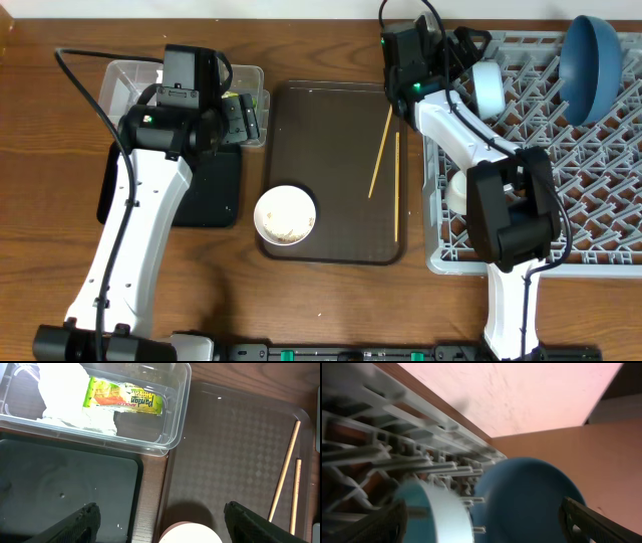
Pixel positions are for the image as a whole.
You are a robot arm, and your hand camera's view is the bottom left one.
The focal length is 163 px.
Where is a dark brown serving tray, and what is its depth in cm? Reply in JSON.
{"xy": [230, 453], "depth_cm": 33.4}
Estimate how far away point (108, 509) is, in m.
0.294
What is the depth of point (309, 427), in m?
0.358
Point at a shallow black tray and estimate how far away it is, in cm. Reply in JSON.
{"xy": [65, 483], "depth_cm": 29.1}
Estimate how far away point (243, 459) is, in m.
0.336
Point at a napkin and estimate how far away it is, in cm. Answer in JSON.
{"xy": [65, 393], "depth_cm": 27.1}
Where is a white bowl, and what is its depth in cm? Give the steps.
Position in the image: (190, 534)
Edges: (163, 532), (214, 532)
Size in pixels = 214 - 163 = 51 px
Actual size: about 8.3 cm
Distance from the camera = focal length * actual size / size in pixels = 163 * 8.3 / 51 = 26.5 cm
